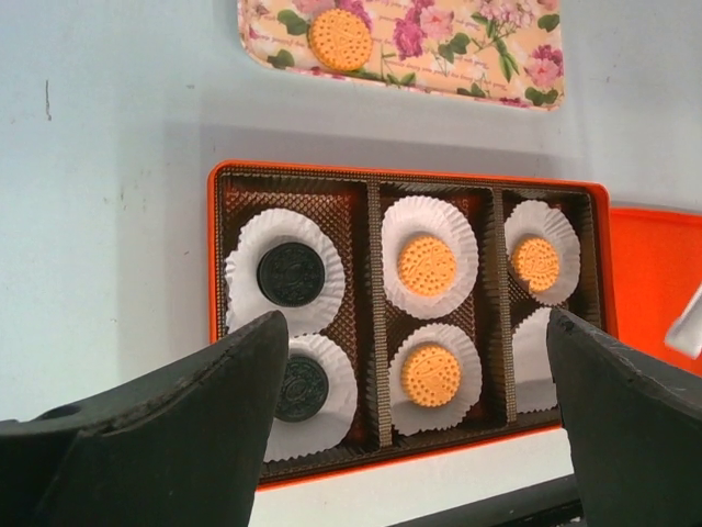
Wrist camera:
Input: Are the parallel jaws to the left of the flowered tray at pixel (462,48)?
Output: yes
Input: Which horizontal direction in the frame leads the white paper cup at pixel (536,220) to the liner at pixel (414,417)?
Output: left
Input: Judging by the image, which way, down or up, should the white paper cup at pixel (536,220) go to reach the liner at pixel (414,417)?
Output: down
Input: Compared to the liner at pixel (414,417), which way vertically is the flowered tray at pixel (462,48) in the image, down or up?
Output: up
